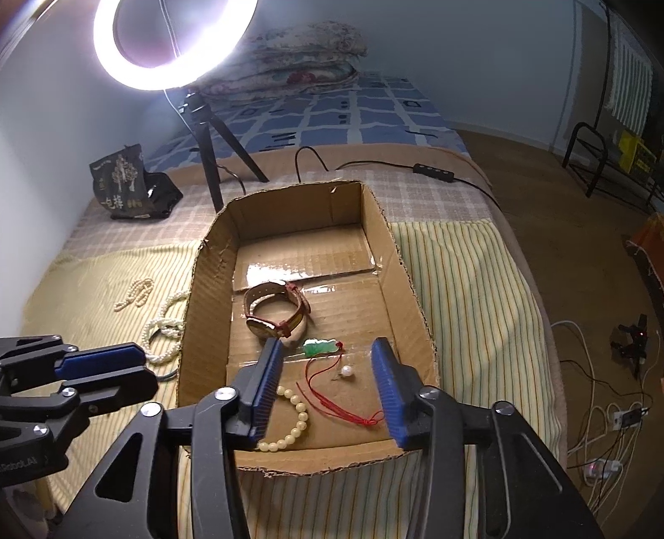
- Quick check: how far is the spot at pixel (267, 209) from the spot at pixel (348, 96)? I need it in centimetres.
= 77.2
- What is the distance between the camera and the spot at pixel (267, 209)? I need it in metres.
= 0.287
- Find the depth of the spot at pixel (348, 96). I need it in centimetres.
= 79.7
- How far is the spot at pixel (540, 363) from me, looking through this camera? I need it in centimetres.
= 18.0
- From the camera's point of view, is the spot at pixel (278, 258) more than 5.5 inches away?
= yes
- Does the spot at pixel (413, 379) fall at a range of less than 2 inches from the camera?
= no
